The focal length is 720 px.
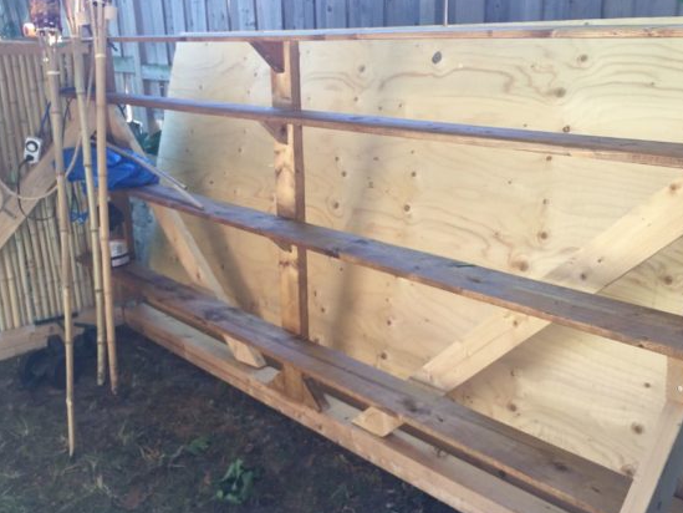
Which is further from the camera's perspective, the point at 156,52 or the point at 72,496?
the point at 156,52

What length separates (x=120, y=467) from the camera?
2.78 m

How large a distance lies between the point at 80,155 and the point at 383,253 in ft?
5.61

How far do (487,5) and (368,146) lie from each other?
0.69 meters

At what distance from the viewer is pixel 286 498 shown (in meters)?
2.56

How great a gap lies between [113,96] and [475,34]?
2.08 metres

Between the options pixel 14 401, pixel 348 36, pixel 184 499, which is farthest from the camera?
pixel 14 401

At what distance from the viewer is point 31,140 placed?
10.9 feet

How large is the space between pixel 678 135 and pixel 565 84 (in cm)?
39

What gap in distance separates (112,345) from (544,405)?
1.86 meters

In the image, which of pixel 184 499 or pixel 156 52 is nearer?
pixel 184 499

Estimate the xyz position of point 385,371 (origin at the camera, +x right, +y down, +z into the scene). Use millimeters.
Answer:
(160, 423, 2658)

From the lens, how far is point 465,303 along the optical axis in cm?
252

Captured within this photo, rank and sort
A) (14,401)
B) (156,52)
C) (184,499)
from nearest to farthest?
(184,499), (14,401), (156,52)

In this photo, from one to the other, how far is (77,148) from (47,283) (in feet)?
3.21

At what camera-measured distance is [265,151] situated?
3262 mm

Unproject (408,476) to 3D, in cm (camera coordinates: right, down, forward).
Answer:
(23, 75, 247)

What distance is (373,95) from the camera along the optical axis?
276cm

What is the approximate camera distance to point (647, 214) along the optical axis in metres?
1.90

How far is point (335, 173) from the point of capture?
2.92 meters

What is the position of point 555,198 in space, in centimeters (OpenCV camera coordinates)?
(67, -18, 225)

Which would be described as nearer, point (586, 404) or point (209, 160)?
point (586, 404)

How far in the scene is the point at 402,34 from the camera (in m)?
1.89
